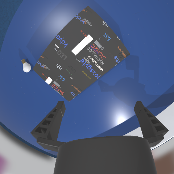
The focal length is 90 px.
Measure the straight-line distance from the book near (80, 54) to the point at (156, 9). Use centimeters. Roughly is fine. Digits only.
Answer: 27
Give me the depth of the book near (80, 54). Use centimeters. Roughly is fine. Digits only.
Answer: 20
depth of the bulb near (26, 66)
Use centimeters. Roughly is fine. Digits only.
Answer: 23
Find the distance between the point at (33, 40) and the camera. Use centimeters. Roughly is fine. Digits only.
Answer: 21
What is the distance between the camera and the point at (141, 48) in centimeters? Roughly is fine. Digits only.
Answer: 20
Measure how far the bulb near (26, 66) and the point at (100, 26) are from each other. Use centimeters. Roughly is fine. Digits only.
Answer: 24
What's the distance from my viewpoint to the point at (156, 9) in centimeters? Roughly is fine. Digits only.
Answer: 13
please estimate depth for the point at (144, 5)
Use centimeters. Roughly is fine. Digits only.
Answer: 13
